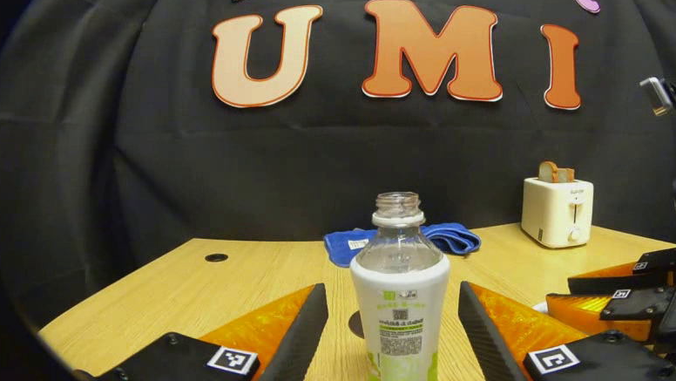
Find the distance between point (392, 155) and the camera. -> 62.5 cm
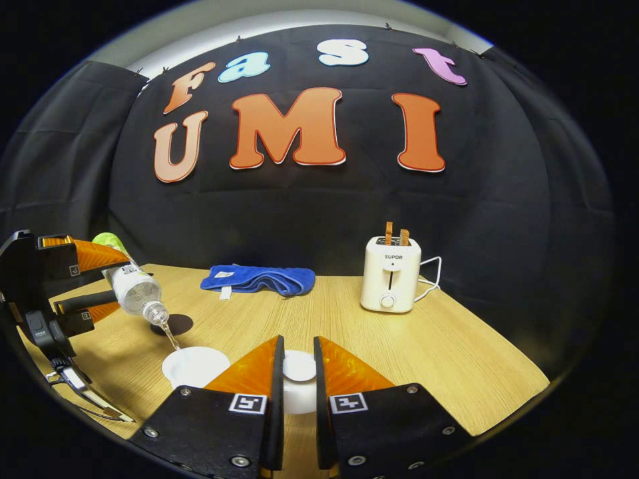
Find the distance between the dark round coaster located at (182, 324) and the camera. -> 32.0 cm
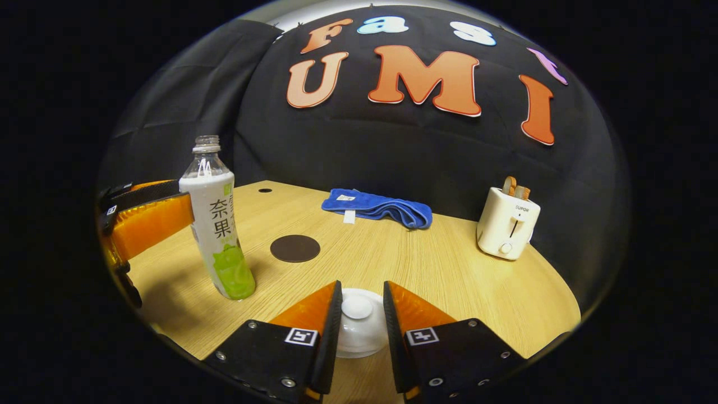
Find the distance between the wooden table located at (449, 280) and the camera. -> 24.4 cm
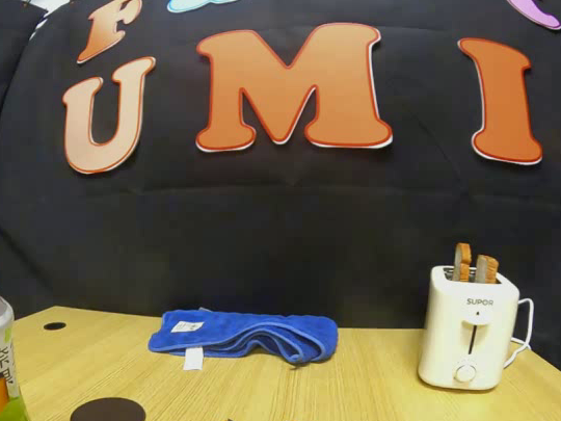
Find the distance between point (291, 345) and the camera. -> 45.9 cm
